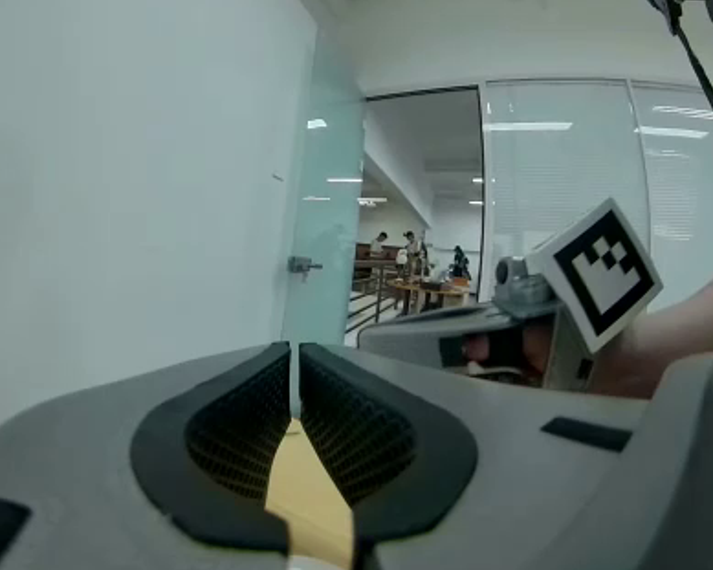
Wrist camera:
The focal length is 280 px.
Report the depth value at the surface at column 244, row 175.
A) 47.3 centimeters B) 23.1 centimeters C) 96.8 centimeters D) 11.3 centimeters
C
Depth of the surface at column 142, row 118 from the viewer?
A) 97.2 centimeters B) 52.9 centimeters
B
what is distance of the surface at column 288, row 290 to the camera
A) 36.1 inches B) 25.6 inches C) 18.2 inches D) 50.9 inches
D
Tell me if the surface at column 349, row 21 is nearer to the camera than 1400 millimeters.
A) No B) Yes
A
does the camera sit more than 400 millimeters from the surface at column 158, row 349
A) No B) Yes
B
